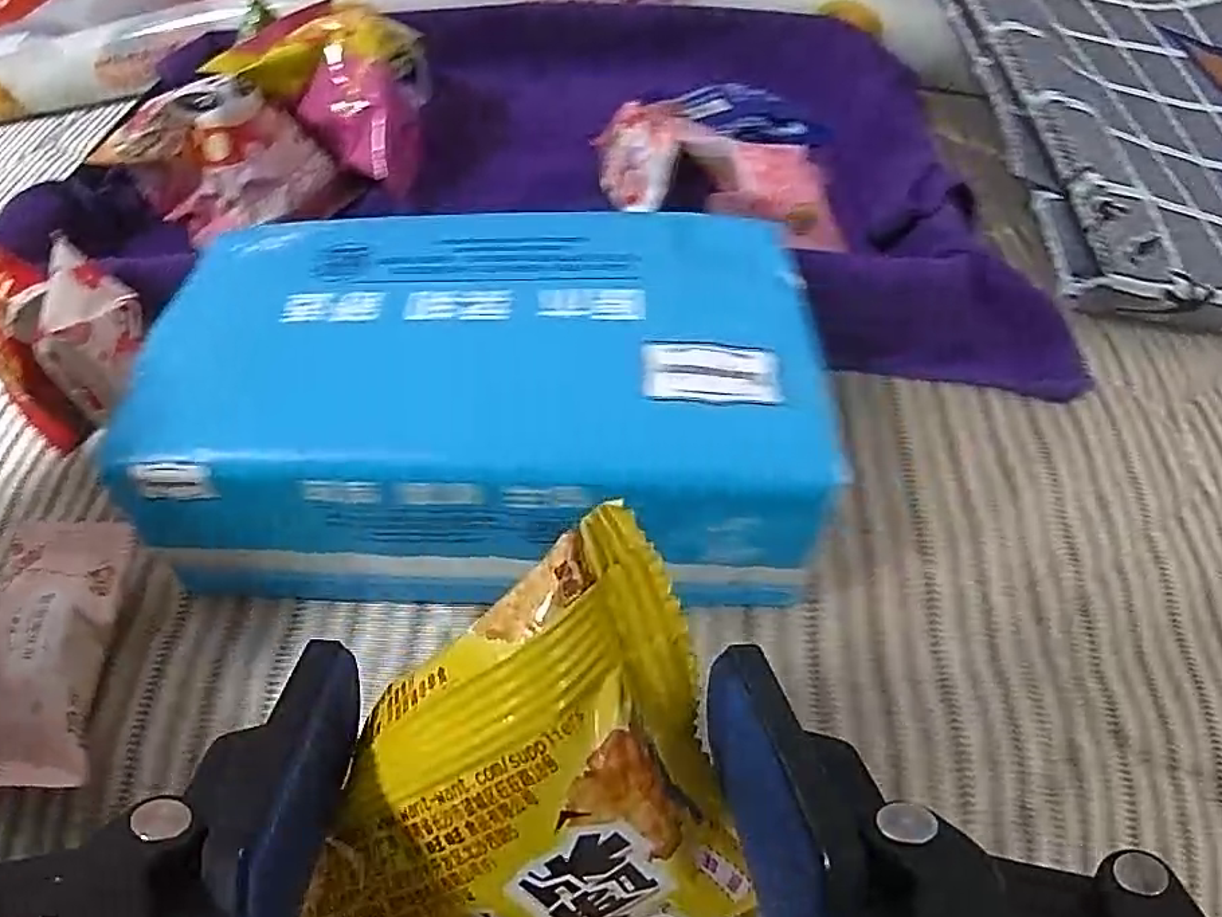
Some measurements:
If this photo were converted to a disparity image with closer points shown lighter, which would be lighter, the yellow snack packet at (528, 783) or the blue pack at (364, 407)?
The yellow snack packet.
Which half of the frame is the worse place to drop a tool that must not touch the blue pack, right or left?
Left.
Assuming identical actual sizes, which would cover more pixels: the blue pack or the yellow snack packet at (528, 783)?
The yellow snack packet.
